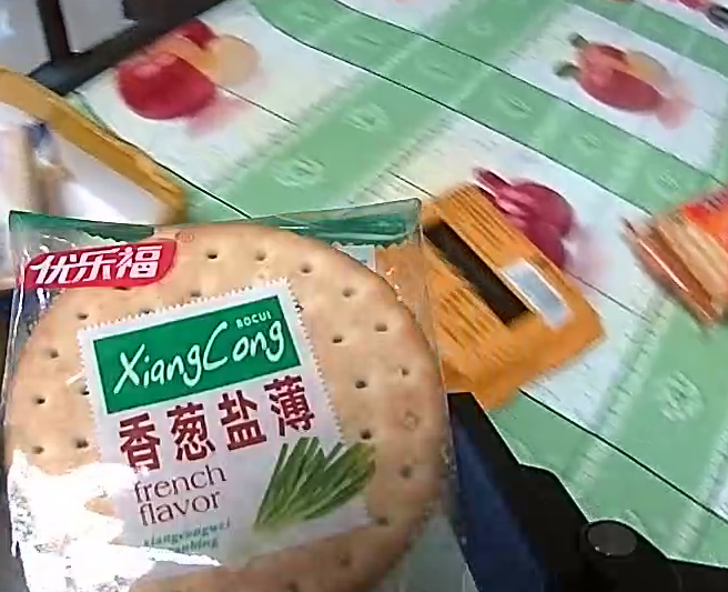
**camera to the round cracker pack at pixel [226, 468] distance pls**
roughly 10.1 cm

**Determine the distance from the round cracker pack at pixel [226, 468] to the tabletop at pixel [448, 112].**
roughly 30.0 cm

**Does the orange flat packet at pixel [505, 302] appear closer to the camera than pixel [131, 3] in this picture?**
yep

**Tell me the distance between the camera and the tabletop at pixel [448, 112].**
roughly 36.4 cm

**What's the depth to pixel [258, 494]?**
roughly 10.0 cm

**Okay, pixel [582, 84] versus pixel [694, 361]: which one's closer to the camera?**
pixel [694, 361]

